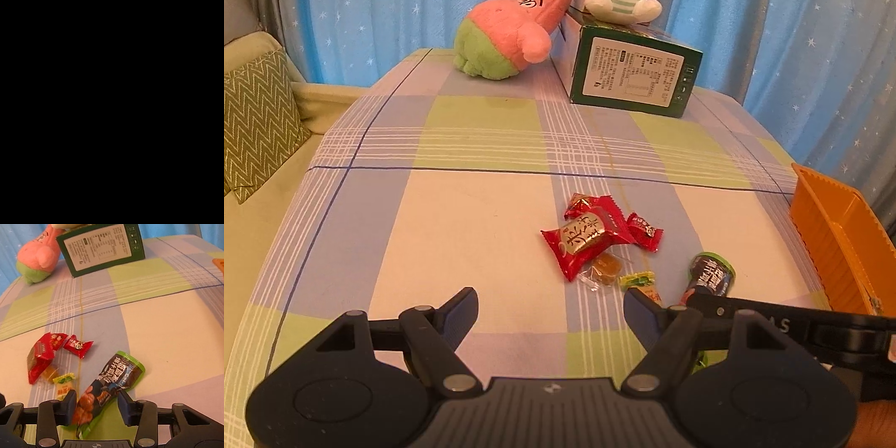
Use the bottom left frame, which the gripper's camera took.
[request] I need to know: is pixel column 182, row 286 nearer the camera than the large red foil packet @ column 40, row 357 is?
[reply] No
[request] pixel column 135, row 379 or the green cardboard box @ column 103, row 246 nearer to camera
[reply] Pixel column 135, row 379
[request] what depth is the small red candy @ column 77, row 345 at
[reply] Around 23.2 centimetres
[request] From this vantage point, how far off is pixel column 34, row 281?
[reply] Around 48.2 centimetres
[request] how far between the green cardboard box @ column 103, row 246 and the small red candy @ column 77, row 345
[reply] Around 28.4 centimetres
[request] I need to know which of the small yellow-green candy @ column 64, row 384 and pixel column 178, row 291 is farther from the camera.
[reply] Pixel column 178, row 291
